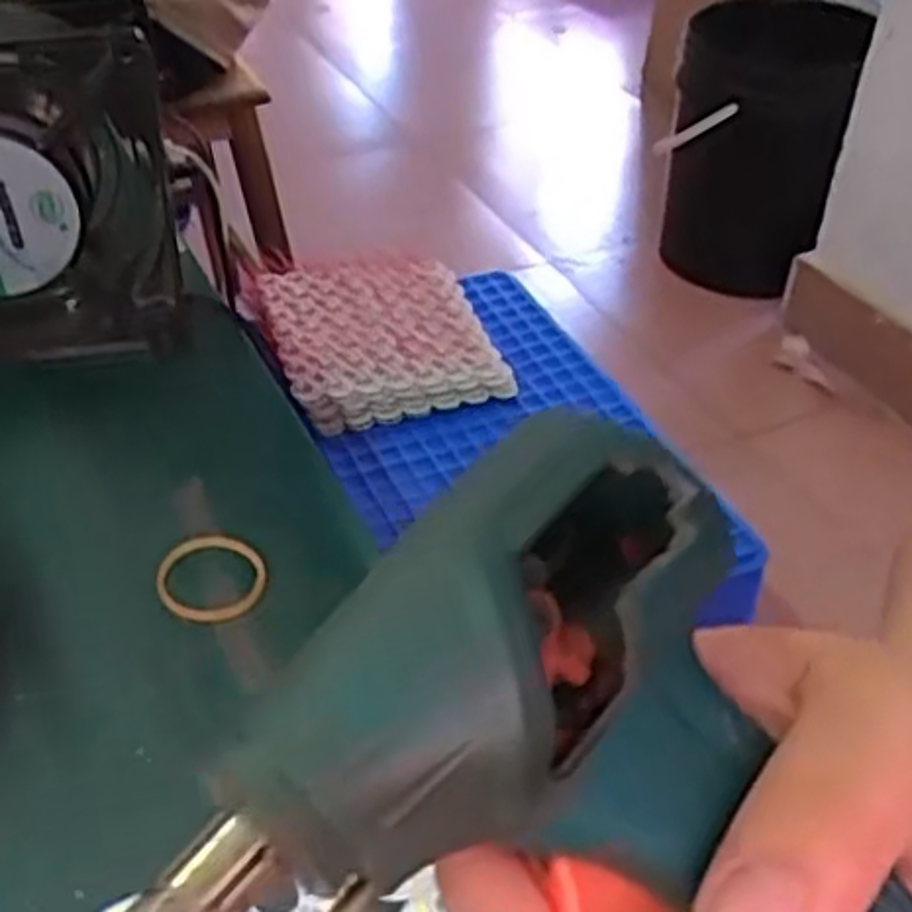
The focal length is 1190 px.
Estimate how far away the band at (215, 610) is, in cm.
35.0
